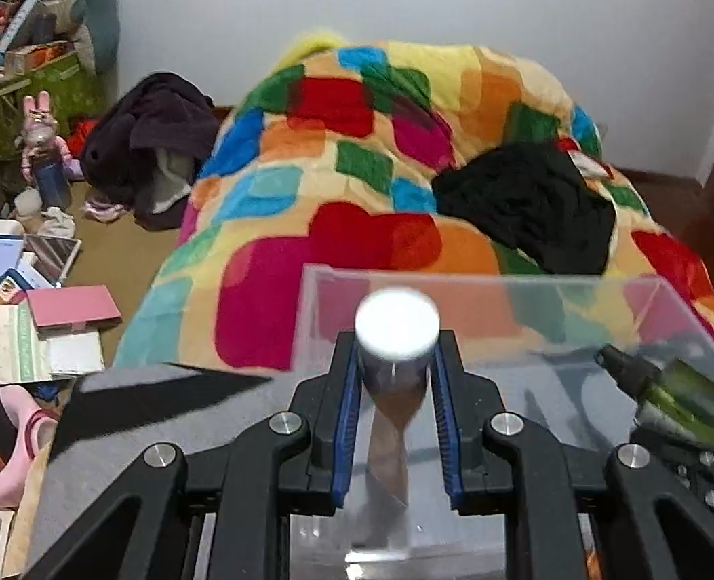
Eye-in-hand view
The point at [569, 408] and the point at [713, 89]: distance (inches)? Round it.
93 inches
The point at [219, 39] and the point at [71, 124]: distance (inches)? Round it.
28 inches
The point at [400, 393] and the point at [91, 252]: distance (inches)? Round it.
32 inches
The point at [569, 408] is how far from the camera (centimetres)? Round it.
25 centimetres
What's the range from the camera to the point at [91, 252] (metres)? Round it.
0.71 metres
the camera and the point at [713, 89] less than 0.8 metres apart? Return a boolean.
false
